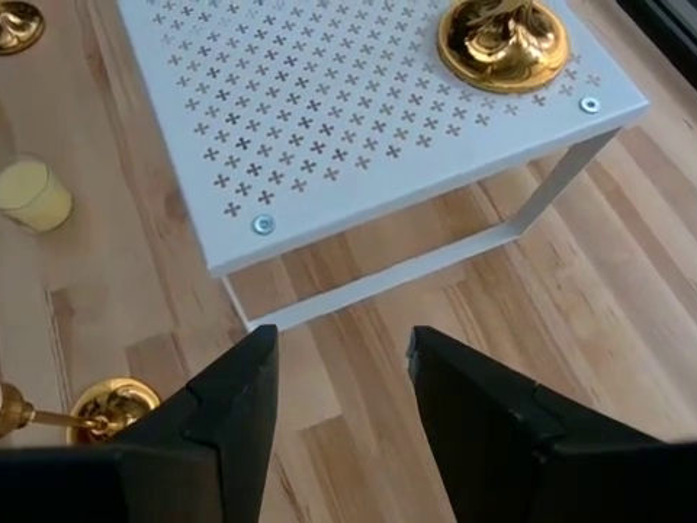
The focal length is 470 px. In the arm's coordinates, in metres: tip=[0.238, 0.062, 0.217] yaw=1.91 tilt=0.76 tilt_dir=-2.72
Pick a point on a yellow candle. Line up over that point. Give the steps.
Yellow candle: at (29, 195)
Going straight down, the gripper lands at: (346, 421)
Offset right in the picture ≈ -0.232 m
Offset up in the picture ≈ 0.156 m
Picture right, in the arm's axes = (cos(yaw), sin(yaw)) = (cos(1.91), sin(1.91)) = (-0.333, 0.943)
Picture up, in the arm's axes = (-sin(yaw), cos(yaw)) = (-0.943, -0.333)
Move = offset right * picture right + offset up * picture up = -0.232 * (-0.333, 0.943) + 0.156 * (-0.943, -0.333) = (-0.070, -0.271) m
Target = tip + move = (0.238, 0.062) + (-0.070, -0.271) = (0.168, -0.209) m
Distance to move = sqrt((-0.070)^2 + (-0.271)^2) = 0.280 m
Lined up already (within 0.02 m)? 0.280 >= 0.02, so no
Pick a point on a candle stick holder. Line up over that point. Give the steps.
Candle stick holder: at (504, 41)
Going straight down, the gripper lands at: (346, 421)
Offset right in the picture ≈ 0.082 m
Offset up in the picture ≈ 0.166 m
Picture right, in the arm's axes = (cos(yaw), sin(yaw)) = (cos(1.91), sin(1.91)) = (-0.333, 0.943)
Picture up, in the arm's axes = (-sin(yaw), cos(yaw)) = (-0.943, -0.333)
Move = offset right * picture right + offset up * picture up = 0.082 * (-0.333, 0.943) + 0.166 * (-0.943, -0.333) = (-0.184, 0.022) m
Target = tip + move = (0.238, 0.062) + (-0.184, 0.022) = (0.054, 0.084) m
Distance to move = sqrt((-0.184)^2 + 0.022^2) = 0.185 m
Lined up already (within 0.02 m)? 0.185 >= 0.02, so no
